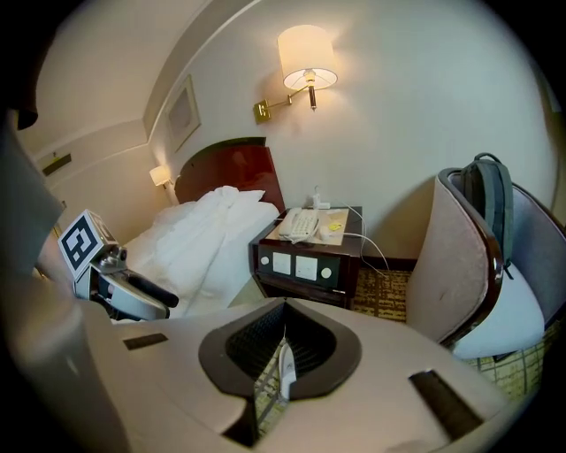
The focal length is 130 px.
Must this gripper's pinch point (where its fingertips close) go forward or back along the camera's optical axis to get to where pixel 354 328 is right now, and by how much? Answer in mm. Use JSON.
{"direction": "back", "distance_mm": 53}

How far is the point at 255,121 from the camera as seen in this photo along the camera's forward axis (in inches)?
29.07

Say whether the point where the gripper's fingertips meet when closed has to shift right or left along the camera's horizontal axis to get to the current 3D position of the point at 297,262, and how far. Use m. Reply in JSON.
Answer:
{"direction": "right", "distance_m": 0.061}

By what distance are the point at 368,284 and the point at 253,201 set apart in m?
0.997

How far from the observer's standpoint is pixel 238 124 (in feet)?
2.610

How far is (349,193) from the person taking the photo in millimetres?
726

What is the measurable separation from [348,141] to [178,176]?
84.50 inches

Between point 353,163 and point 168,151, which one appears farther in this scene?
point 168,151

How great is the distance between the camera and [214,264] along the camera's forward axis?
529 millimetres

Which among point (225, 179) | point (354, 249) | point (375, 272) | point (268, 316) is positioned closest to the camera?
point (268, 316)

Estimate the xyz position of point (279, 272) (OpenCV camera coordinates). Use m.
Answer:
(-0.019, 0.187, 0.580)

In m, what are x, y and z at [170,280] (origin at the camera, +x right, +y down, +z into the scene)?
(-0.409, 0.179, 0.378)

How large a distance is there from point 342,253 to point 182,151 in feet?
6.382

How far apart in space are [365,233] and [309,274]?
0.551 meters

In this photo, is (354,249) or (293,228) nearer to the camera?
(354,249)

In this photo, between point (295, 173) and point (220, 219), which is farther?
point (295, 173)

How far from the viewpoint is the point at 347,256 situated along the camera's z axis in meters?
0.421

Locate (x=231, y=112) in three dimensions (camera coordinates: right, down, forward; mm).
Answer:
(-392, -872, 763)

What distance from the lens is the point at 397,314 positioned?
1.802ft

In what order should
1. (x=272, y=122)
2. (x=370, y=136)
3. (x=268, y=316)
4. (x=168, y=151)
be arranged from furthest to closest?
(x=168, y=151)
(x=272, y=122)
(x=370, y=136)
(x=268, y=316)

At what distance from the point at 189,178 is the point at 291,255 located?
1.688 metres

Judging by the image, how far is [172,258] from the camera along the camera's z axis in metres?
0.436

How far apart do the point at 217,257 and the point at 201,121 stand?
4.184 ft

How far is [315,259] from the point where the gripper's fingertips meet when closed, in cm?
40.6

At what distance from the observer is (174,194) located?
1910 millimetres

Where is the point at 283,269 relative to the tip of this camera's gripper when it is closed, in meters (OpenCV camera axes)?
(0.004, 0.118, 0.461)

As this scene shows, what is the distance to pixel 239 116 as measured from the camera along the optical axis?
759mm
